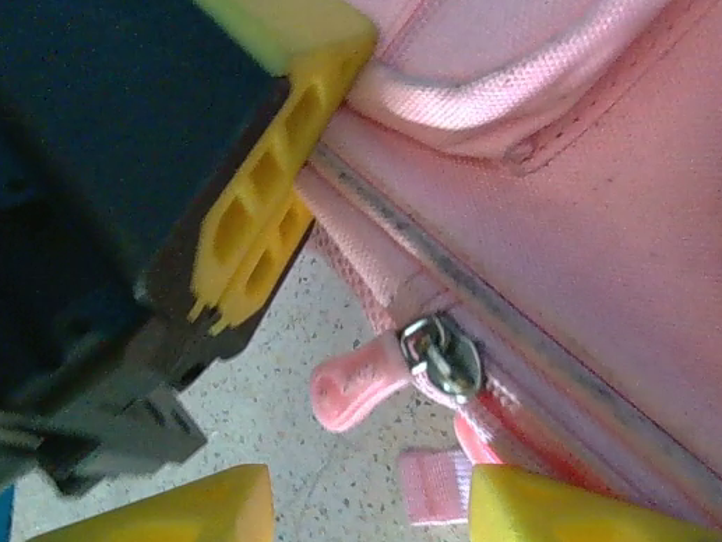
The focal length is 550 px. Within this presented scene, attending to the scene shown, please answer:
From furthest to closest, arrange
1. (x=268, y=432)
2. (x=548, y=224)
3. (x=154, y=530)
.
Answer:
(x=268, y=432) → (x=548, y=224) → (x=154, y=530)

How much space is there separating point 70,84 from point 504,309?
0.239ft

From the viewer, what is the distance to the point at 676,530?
0.065m

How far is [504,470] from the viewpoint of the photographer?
84mm

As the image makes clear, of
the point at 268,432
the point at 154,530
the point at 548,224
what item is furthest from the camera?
the point at 268,432

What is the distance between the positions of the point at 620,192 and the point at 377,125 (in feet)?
0.146

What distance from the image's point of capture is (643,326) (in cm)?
8.3

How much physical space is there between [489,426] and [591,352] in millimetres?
20

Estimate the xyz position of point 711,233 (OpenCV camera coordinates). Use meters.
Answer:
(0.054, -0.006, 0.083)

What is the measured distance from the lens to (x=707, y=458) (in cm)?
7.5

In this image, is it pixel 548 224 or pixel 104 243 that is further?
pixel 548 224

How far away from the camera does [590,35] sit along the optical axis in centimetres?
8.4

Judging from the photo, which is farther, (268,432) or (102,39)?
(268,432)

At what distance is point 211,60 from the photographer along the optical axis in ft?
0.261

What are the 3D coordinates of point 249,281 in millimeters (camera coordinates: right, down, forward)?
(-21, 2, 105)

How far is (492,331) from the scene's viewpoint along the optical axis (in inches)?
3.49

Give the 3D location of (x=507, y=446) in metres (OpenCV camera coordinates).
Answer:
(0.024, 0.028, 0.087)

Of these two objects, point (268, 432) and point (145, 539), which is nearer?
point (145, 539)

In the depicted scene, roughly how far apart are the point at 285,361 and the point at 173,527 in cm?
18.8

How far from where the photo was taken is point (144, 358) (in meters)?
0.078

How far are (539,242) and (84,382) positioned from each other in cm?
7.2

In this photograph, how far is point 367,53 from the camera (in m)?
0.104

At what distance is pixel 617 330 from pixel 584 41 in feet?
0.147
